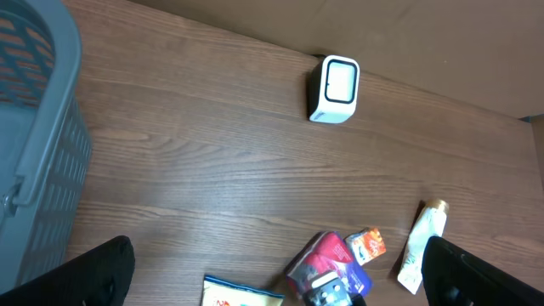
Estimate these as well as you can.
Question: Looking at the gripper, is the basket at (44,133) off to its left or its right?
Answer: Hmm, left.

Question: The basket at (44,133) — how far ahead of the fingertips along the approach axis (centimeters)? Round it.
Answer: Something like 12 cm.

